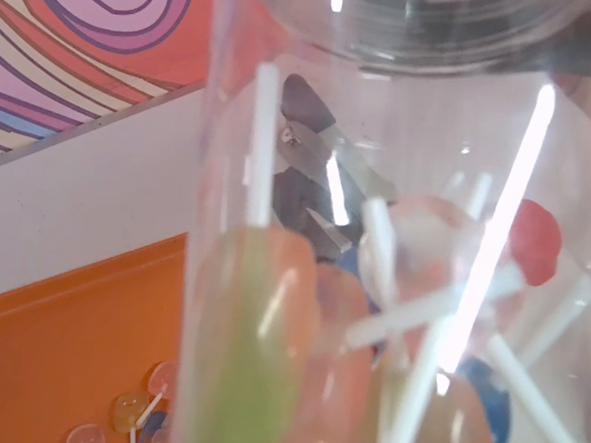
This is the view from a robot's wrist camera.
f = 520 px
**does the point at (133, 5) sit further than 100 centimetres away from the lens
Write 1 for yes and 0 for no.**
0

**closest to cam between the point at (137, 134) and the point at (18, 289)?**
I'd say the point at (18, 289).

**Could you check which is nearer to the camera, the point at (40, 77) or the point at (136, 255)?**
The point at (136, 255) is nearer.

**What's the z-distance of the point at (88, 12) from the camera?**
I'd say 49.8 centimetres.

